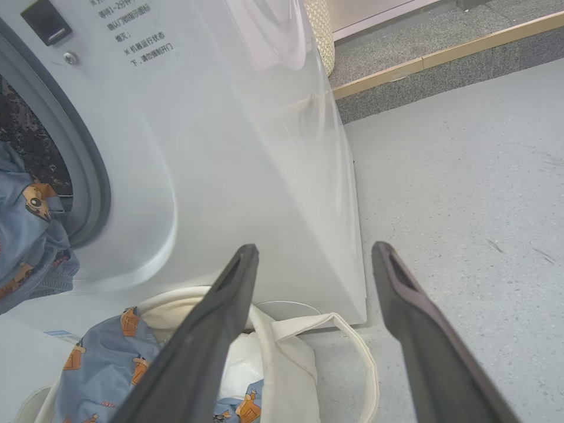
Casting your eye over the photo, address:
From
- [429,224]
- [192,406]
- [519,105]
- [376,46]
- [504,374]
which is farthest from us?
[376,46]

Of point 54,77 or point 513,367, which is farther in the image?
point 513,367

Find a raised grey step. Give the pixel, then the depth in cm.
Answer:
(410, 40), 82.0 cm

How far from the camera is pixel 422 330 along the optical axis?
6.9 centimetres

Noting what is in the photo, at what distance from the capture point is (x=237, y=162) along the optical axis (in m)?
0.232

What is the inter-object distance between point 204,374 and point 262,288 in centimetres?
31.6

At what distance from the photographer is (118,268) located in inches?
15.98

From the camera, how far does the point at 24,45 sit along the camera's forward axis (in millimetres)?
203

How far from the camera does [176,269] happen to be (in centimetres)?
35.7

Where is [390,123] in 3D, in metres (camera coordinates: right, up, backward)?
(0.311, 0.255, -0.807)

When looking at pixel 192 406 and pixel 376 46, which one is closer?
pixel 192 406

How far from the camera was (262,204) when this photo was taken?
264 millimetres

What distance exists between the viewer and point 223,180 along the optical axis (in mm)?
247

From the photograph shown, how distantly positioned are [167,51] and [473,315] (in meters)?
0.495

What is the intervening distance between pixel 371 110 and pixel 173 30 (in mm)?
776

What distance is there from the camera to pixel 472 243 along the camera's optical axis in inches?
19.06

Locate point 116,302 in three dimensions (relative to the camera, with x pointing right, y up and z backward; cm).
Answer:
(-24.0, -13.3, -44.4)
